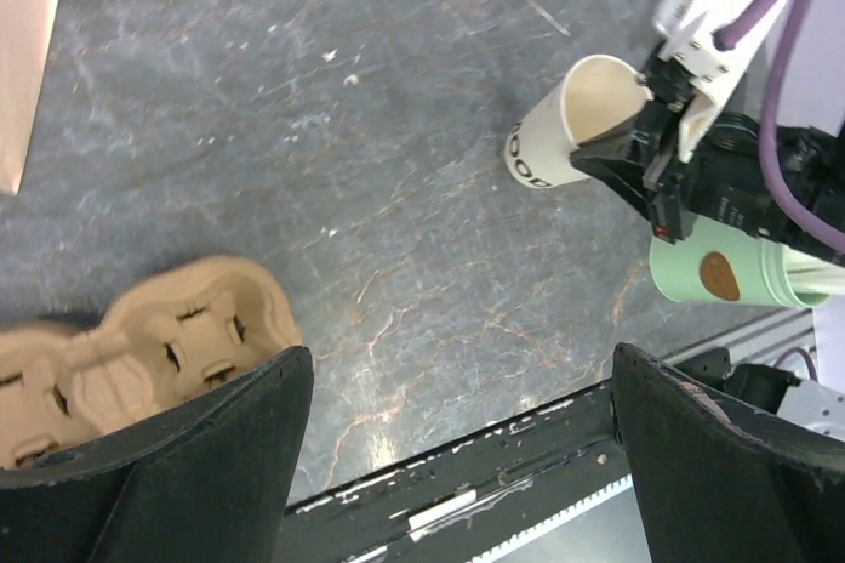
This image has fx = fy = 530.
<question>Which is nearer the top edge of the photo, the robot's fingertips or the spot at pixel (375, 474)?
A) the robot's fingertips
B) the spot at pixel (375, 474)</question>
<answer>A)</answer>
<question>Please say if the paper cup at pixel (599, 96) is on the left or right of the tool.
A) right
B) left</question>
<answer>A)</answer>
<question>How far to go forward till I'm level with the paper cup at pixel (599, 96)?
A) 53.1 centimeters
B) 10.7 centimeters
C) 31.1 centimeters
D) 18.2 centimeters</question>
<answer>C)</answer>
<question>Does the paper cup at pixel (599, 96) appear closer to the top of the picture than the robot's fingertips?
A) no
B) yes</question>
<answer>B)</answer>
